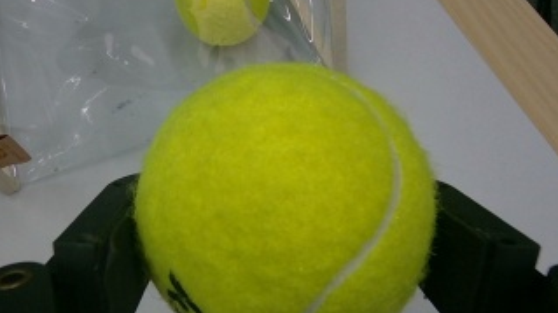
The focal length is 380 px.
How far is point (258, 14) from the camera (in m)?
0.254
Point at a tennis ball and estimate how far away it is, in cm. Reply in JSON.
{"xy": [284, 196], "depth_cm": 6.2}
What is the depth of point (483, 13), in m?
0.331
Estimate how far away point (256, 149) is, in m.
0.064
